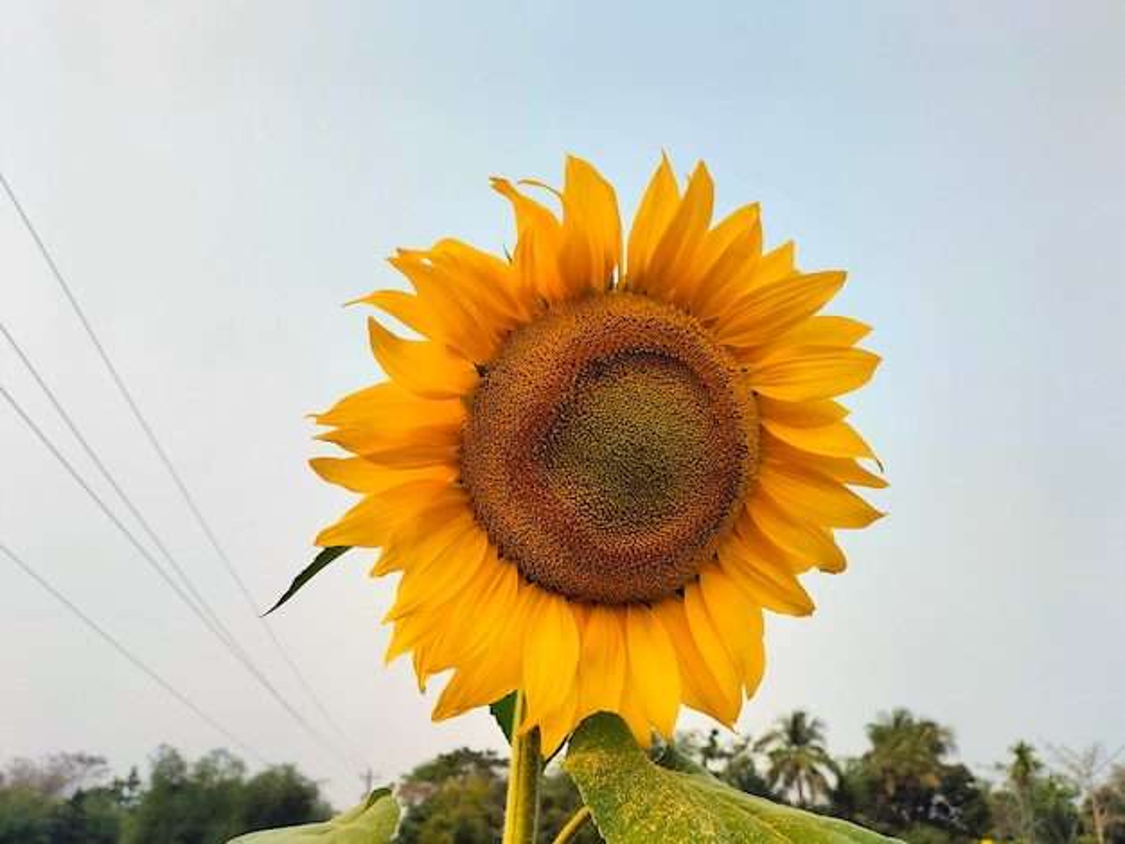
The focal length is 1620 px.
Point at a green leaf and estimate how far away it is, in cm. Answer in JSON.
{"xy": [310, 573], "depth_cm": 69.3}
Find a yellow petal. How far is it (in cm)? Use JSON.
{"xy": [387, 417], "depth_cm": 69.4}
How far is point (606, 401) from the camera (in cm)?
72.8
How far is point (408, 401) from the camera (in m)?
0.699
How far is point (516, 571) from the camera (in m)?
0.725
